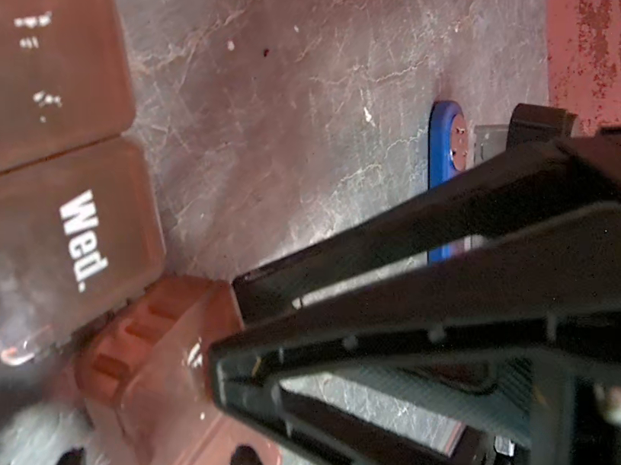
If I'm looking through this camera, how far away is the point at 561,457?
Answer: Around 4.0 inches.
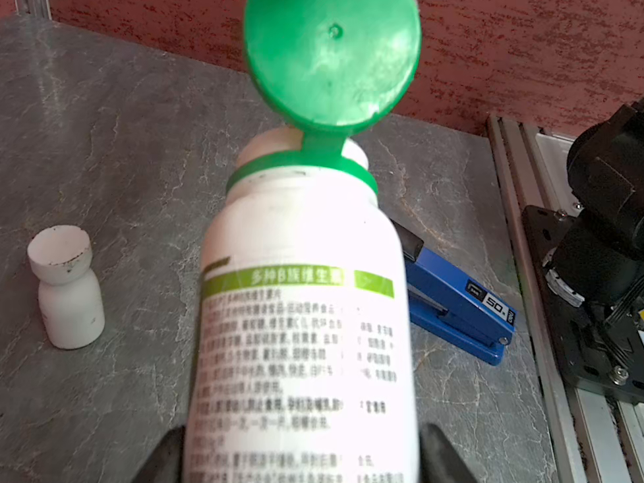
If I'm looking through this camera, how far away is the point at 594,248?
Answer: Around 14.1 inches.
